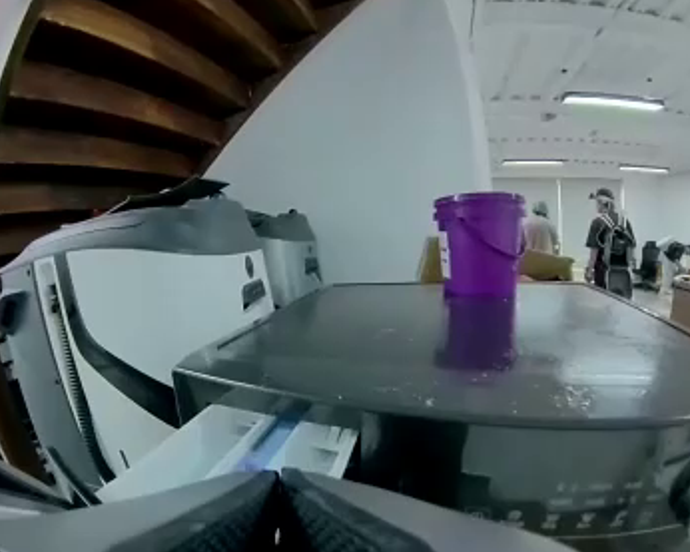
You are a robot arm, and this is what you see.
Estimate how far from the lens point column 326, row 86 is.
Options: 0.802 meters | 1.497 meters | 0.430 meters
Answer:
1.497 meters
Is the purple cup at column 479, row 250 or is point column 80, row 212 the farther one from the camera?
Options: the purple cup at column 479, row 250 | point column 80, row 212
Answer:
point column 80, row 212
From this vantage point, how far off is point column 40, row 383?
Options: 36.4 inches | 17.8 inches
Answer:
17.8 inches
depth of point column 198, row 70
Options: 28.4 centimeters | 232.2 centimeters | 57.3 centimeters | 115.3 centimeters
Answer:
115.3 centimeters
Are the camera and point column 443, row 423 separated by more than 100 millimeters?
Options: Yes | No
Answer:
Yes
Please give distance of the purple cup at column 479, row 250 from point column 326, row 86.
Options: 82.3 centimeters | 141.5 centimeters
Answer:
141.5 centimeters
